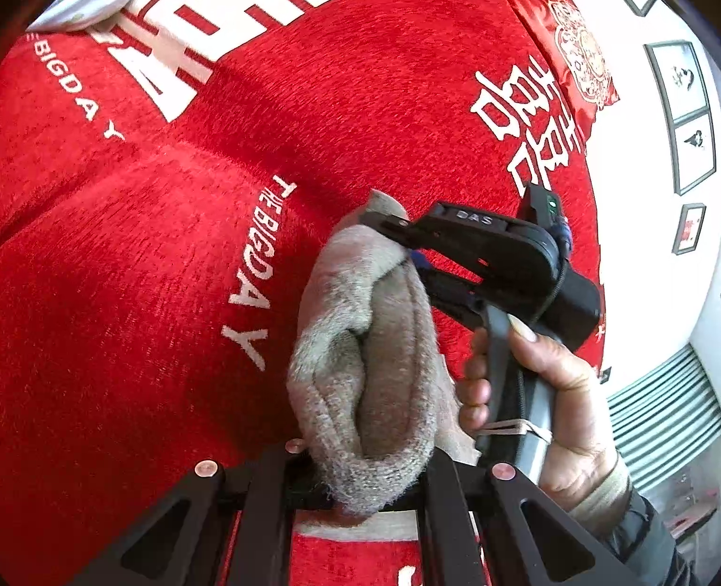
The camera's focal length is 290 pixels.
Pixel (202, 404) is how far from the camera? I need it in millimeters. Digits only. 118
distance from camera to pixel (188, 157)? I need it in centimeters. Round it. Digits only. 25
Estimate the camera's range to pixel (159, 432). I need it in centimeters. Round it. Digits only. 9
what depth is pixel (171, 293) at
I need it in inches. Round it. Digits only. 5
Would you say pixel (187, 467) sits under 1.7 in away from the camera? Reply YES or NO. NO
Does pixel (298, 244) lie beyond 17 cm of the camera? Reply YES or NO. YES
